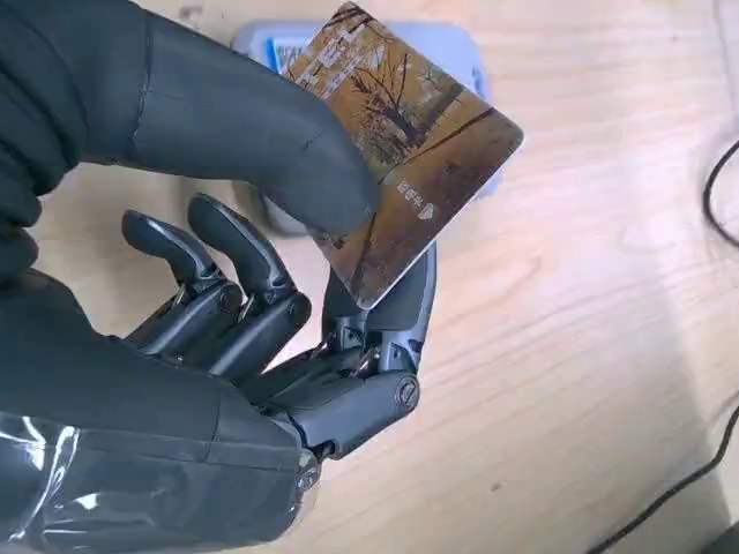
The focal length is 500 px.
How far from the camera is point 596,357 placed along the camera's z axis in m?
0.31

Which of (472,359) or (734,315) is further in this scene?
(734,315)

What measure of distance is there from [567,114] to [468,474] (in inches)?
8.57

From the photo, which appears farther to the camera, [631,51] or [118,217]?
[631,51]

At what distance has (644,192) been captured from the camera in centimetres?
33.6

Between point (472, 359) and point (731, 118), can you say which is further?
point (731, 118)

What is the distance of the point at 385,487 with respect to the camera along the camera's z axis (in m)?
0.24

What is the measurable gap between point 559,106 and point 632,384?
186 mm

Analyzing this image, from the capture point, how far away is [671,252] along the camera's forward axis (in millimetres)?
349

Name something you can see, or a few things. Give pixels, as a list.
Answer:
- brown tree-printed plastic card (405,146)

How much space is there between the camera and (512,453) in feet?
0.91

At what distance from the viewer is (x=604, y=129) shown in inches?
12.44

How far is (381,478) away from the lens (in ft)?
0.78

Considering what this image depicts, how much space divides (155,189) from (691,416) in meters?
0.38

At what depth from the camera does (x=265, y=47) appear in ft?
0.63

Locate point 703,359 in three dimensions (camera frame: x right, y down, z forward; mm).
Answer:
(251, 62, 367)

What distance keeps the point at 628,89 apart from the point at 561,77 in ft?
0.21

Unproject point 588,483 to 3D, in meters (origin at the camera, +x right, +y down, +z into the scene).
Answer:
(0.136, 0.128, 0.305)
